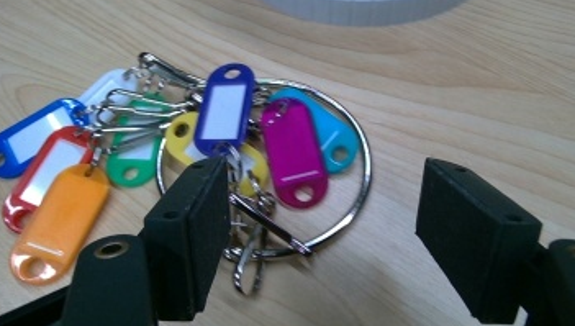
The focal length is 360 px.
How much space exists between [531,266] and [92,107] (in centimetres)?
16.4

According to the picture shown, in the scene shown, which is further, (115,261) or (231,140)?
(231,140)

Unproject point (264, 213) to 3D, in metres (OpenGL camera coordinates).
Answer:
(-0.008, -0.019, -0.131)

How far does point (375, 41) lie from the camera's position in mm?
183

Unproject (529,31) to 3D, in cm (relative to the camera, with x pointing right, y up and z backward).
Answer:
(12.5, 6.7, -18.0)

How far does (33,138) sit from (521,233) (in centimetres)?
18.0

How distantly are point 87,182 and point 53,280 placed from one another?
38mm

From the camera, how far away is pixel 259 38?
0.190m

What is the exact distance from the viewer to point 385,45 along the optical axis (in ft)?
0.594

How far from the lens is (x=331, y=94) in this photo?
0.547 ft

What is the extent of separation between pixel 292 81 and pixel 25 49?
149mm

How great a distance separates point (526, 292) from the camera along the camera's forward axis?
0.220 ft

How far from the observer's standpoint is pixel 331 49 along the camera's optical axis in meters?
0.182

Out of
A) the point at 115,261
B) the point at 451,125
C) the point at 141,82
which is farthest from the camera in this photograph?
the point at 141,82

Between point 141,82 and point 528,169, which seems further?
point 141,82

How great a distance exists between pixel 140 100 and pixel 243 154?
57 mm

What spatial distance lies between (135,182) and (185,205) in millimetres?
86

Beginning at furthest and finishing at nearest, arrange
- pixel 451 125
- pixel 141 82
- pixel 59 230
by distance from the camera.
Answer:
pixel 141 82
pixel 451 125
pixel 59 230

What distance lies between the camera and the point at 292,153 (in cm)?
14.1

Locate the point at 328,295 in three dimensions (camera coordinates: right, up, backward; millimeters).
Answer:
(14, -46, -121)

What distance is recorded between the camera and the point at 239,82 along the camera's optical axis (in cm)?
15.2

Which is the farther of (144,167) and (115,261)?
(144,167)

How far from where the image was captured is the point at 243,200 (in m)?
0.131
